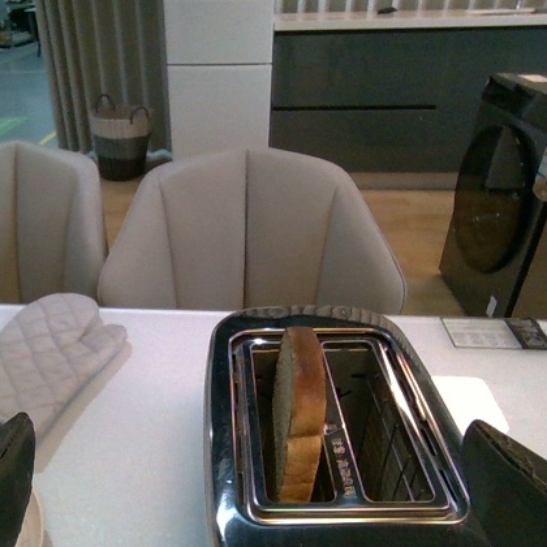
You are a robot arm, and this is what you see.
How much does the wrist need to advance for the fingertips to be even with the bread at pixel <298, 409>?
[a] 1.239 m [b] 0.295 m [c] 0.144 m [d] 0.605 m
c
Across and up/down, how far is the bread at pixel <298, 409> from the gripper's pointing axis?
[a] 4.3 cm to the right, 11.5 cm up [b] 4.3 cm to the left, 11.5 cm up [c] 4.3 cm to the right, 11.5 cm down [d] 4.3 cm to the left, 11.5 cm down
c
